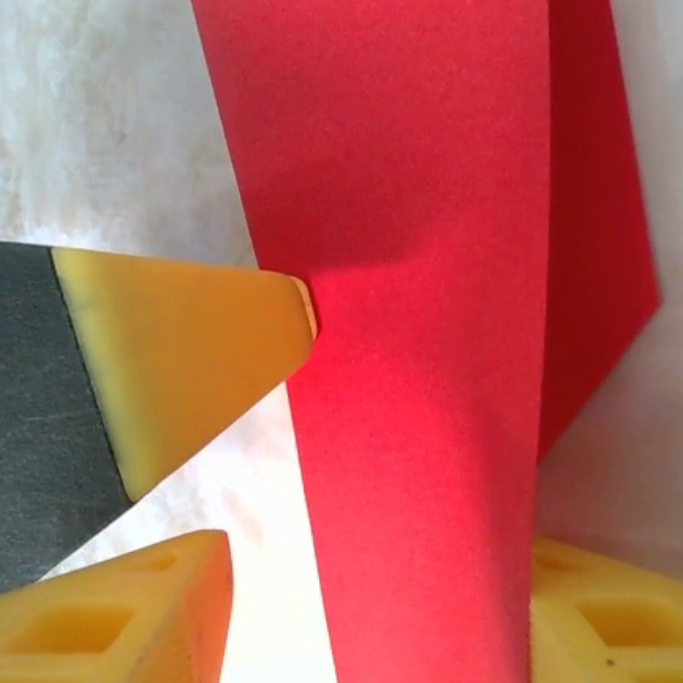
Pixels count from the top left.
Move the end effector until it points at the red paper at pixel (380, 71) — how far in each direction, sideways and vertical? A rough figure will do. Translate 0 cm right and 7 cm up.
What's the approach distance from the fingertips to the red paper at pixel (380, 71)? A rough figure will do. Around 5 cm forward.
